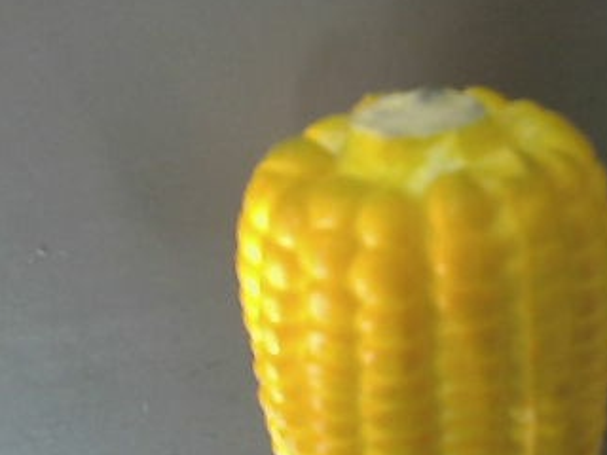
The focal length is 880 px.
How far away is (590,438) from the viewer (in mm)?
123

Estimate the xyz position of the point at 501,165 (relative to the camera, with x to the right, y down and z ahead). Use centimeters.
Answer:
(2.5, -0.8, 10.7)

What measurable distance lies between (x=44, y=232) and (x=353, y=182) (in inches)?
2.68

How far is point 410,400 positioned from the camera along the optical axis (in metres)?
0.112

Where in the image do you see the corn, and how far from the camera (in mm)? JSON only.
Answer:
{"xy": [429, 361], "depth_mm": 109}

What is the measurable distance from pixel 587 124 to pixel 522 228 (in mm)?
52

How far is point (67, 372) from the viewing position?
0.168 meters

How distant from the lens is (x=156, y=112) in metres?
0.145

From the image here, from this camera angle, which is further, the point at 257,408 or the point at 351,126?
the point at 257,408

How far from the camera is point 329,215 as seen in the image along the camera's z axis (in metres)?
0.107

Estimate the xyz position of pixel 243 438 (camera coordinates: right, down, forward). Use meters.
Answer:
(-0.012, 0.042, 0.176)

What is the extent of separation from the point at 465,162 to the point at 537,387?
0.102 ft

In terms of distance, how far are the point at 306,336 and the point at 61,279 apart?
0.064 metres

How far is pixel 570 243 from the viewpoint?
0.107 meters

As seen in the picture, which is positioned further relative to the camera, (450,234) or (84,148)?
(84,148)

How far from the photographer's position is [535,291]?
4.18 inches

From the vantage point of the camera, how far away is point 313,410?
0.117 metres

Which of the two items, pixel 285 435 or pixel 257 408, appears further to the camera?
pixel 257 408
